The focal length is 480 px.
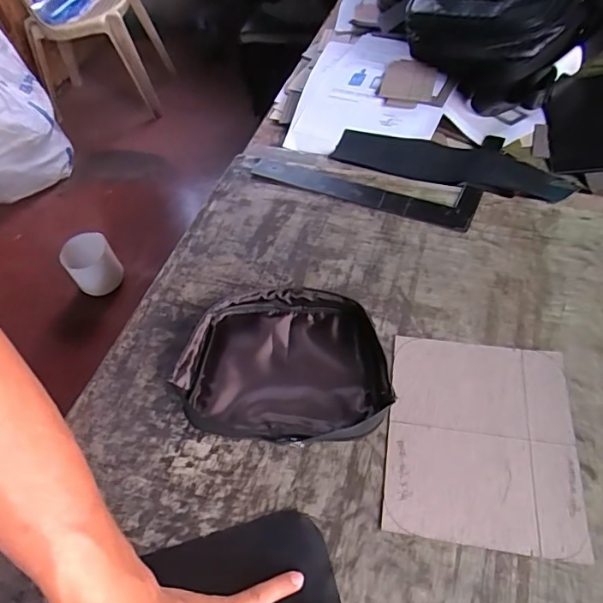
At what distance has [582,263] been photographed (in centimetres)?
55.6

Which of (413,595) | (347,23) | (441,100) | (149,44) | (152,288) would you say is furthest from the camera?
(149,44)

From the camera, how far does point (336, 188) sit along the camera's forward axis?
2.176ft

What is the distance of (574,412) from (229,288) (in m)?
0.379

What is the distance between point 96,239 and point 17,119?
823 mm

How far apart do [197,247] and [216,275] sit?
0.192ft

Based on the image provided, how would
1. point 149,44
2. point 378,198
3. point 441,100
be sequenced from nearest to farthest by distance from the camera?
1. point 378,198
2. point 441,100
3. point 149,44

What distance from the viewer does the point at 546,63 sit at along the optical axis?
74.5 cm

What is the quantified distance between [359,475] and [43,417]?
27.2cm

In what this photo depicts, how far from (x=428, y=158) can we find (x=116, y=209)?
1.563m

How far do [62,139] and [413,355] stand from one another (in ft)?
7.157

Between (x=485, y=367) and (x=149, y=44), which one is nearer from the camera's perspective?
(x=485, y=367)

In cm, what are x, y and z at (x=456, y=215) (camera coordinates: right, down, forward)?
(19.8, -11.0, 61.6)

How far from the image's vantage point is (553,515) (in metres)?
0.399

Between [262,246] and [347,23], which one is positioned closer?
[262,246]

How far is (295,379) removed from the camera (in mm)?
486

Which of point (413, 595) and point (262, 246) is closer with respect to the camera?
point (413, 595)

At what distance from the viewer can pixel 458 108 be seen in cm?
76.5

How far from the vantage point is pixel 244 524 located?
16.22 inches

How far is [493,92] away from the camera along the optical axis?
2.604ft

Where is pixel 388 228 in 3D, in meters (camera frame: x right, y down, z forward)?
(0.110, -0.093, 0.613)

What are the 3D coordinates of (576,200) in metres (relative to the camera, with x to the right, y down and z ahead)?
(0.360, -0.132, 0.633)

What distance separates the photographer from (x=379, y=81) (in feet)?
2.707
